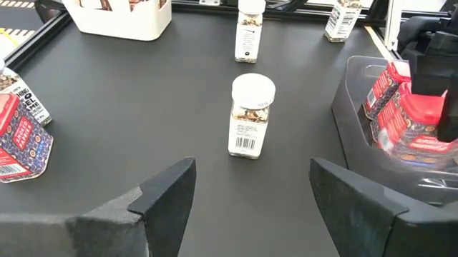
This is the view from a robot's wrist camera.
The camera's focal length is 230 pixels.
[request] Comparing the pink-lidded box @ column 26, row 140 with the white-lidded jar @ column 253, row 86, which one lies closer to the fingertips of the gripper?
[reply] white-lidded jar
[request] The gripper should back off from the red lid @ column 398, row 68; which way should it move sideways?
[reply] left
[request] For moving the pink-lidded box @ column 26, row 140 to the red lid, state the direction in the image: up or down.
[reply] up
